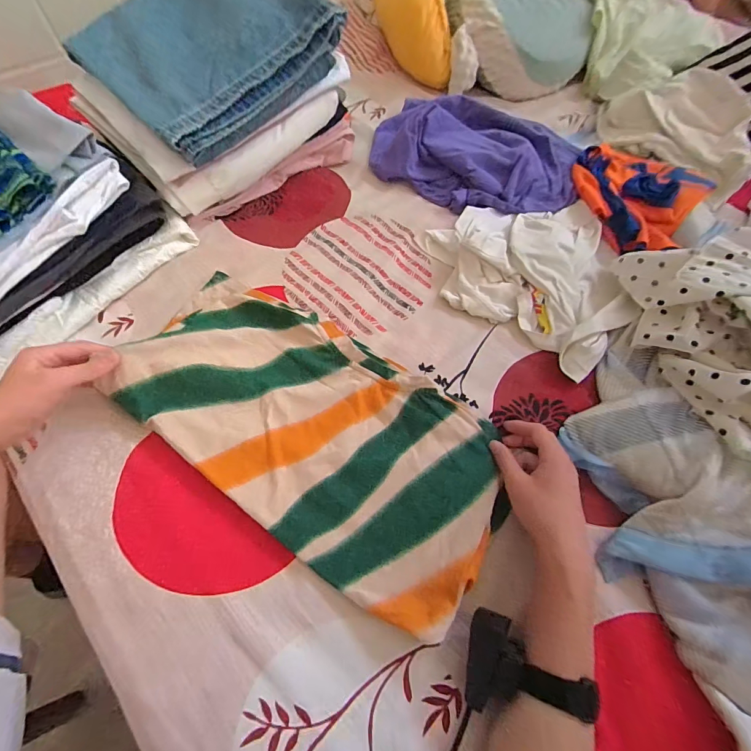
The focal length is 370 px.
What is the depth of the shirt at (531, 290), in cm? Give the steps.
Edge pixels: (424, 234), (607, 345)
Physical span ≈ 31.3 cm
Apparent span = sqrt((607 - 424)^2 + (345 - 234)^2) = 214 px
Distance from the camera = focal length * physical span / apparent span = 370 * 31.3 / 214 = 54.1 cm
